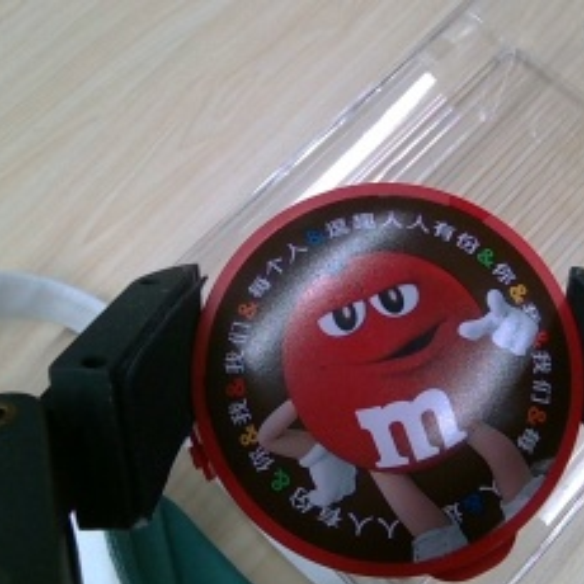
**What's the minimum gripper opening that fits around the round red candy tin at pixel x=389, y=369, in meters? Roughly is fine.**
0.06

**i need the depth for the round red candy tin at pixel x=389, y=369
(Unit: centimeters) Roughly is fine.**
8

